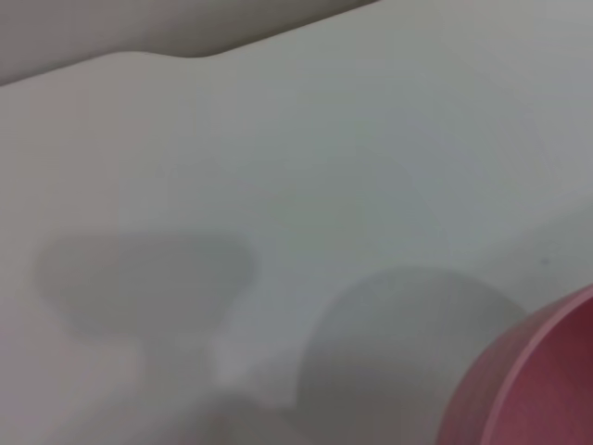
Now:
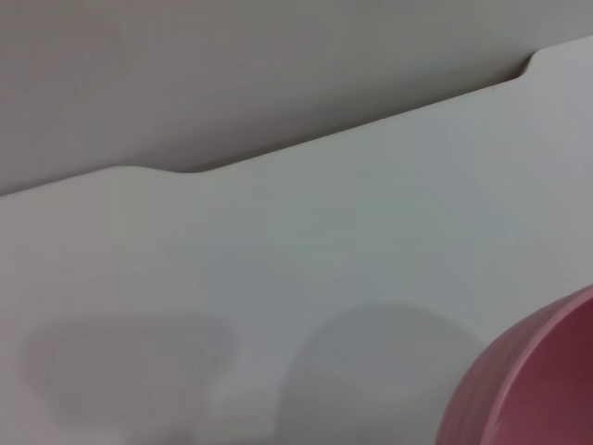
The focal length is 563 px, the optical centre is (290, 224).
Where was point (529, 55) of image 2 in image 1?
out of view
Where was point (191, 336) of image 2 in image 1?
[205, 223]
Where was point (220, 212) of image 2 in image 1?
[228, 98]
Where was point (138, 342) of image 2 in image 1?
[152, 231]
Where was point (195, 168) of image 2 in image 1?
[198, 53]
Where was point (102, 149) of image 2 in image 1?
[97, 31]
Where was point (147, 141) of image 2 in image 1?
[145, 21]
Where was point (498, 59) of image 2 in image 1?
out of view
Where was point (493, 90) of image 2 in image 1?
out of view
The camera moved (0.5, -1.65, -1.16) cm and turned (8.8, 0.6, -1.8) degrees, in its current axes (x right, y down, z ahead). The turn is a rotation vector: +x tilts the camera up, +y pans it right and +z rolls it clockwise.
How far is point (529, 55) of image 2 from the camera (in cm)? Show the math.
In image 1: out of view, so can't triangulate
Depth: about 50.2 cm
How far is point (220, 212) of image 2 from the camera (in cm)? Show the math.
In image 1: (228, 98)
Lens distortion: small
Without the rotation = (228, 98) rotated by (-8.8, -0.6, 1.8) degrees = (226, 184)
Parallax in y = 184 - 212 = -28 px
Pixels from centre = 184 - 224 = -40 px
Depth = (focal length * move down - pixels from centre * move ahead) / parallax = (563 * (-1.65) - (-40) * (-1.16)) / (-28) = (-928.95 - 46.4) / (-28) = -975.35 / (-28) = 34.8 cm
